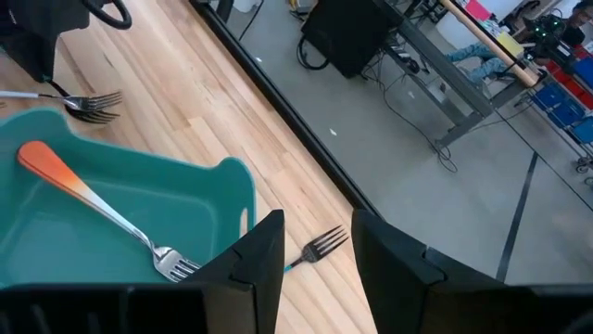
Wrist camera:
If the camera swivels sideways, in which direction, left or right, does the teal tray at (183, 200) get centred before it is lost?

Left.

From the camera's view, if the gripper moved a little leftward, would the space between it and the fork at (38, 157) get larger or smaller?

Smaller.

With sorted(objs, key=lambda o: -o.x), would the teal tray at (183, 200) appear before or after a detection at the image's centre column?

After.

